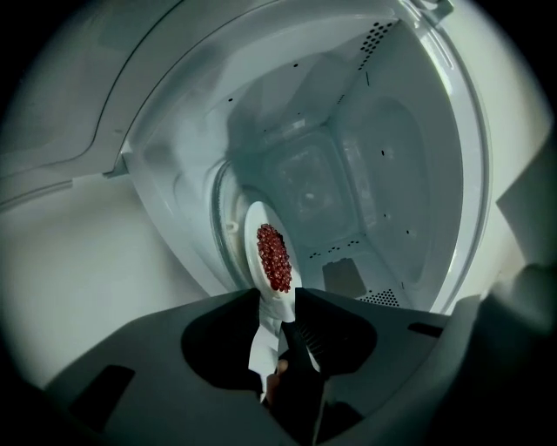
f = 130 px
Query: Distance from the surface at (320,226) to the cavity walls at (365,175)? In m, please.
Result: Around 0.159 metres.
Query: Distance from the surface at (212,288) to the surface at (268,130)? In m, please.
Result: Around 0.247 metres.
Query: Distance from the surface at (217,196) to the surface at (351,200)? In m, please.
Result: Around 0.289 metres.
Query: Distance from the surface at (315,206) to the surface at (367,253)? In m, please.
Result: Around 0.162 metres.
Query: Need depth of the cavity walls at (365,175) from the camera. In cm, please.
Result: About 20.9 centimetres.
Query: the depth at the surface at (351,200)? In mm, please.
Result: It's roughly 288 millimetres from the lens.
